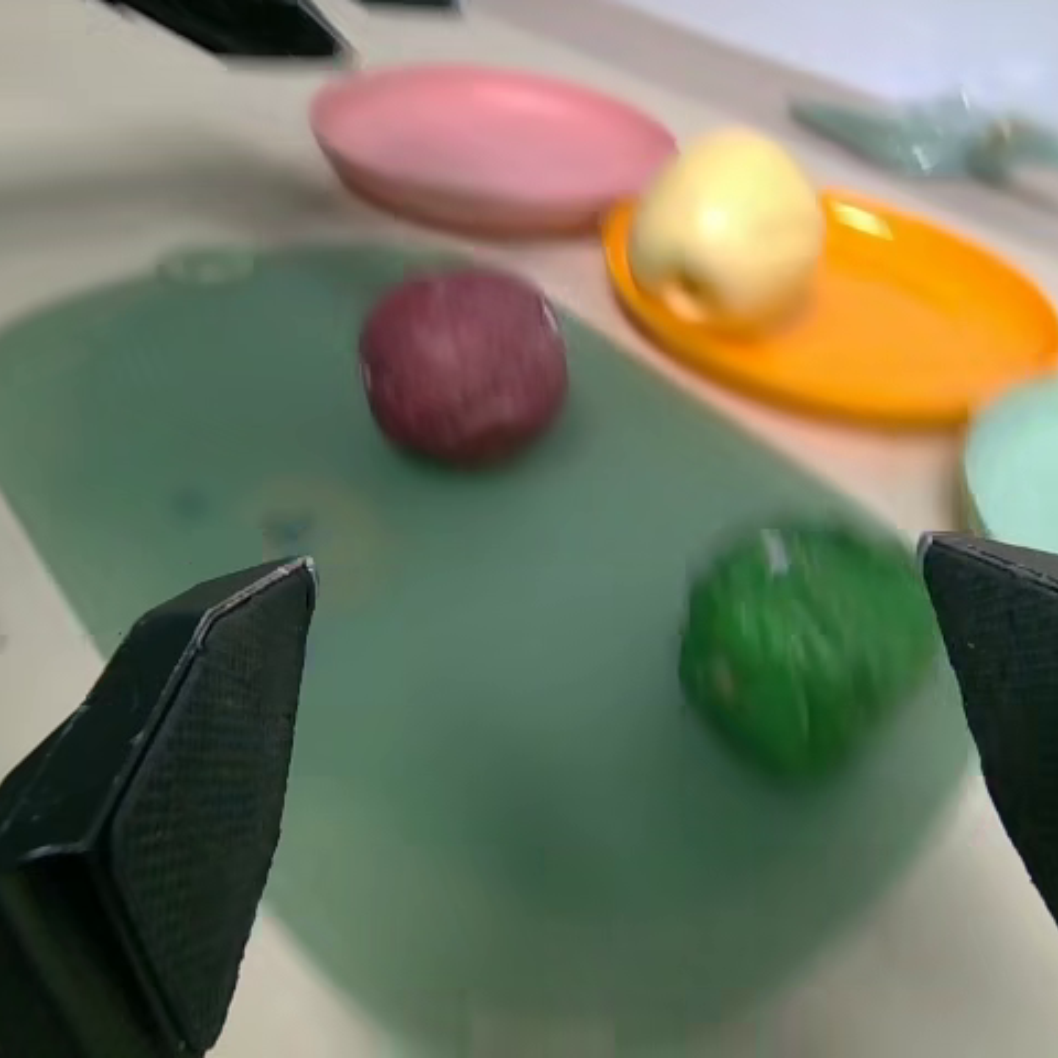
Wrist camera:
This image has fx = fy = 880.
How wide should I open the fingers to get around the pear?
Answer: 7.1 centimetres
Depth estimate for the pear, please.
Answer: 31.7 centimetres
